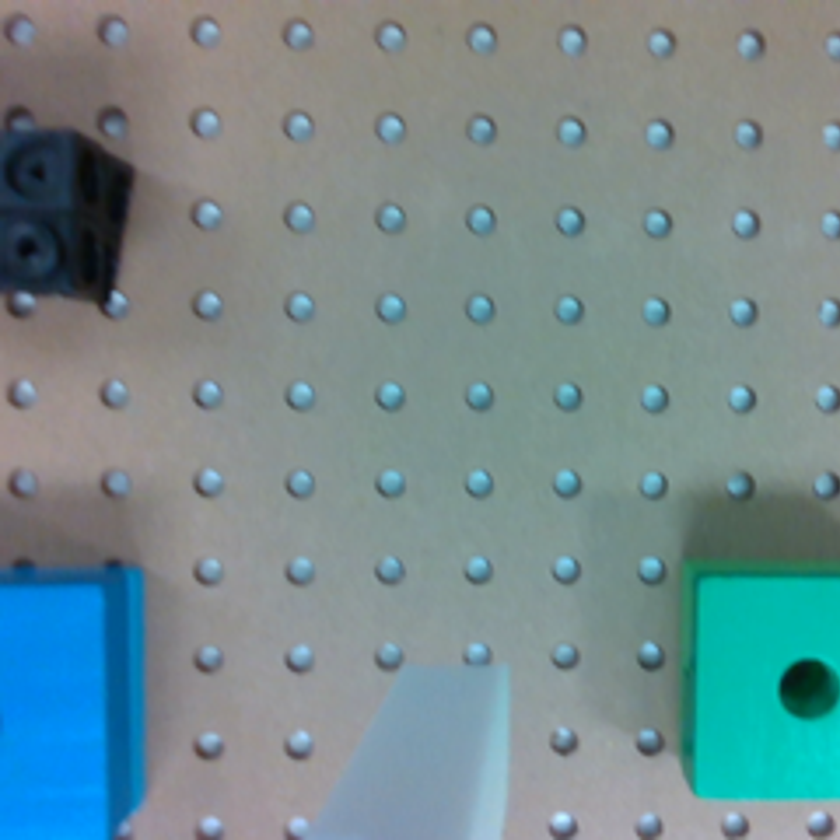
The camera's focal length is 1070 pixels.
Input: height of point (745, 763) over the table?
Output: 3.1 cm
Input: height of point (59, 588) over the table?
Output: 2.9 cm
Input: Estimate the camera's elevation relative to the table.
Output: 30.8 cm
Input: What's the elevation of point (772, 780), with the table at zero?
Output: 3.1 cm
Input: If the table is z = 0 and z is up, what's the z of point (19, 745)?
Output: 2.9 cm
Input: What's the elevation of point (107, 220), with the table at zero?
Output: 1.5 cm
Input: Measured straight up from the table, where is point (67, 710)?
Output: 2.8 cm
